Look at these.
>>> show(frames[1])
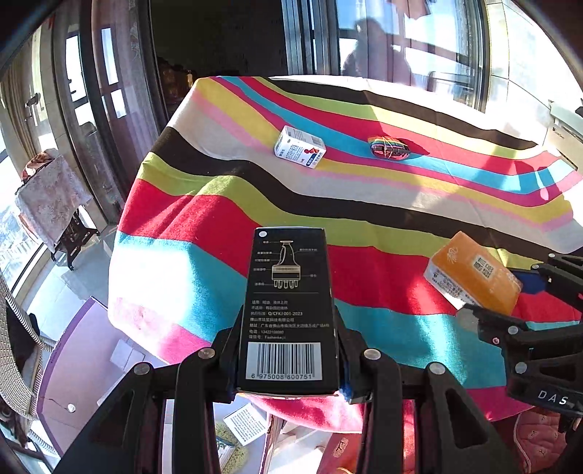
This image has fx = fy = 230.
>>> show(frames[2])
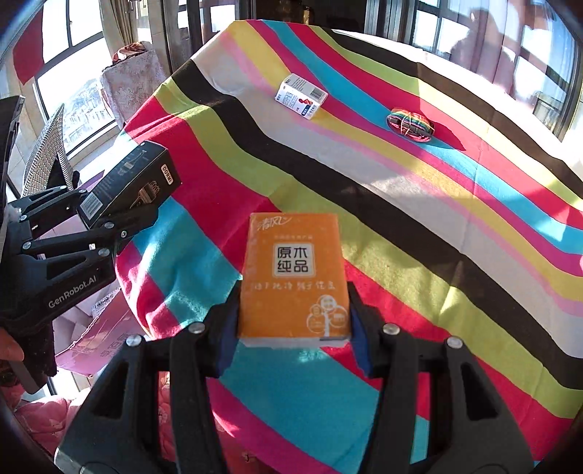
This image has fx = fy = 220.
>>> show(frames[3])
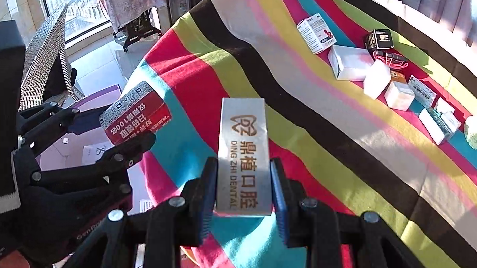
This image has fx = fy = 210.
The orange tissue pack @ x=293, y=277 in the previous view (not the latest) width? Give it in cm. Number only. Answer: 5.0
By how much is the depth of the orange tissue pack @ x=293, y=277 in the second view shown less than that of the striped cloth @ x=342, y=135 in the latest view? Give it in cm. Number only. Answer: 16.2
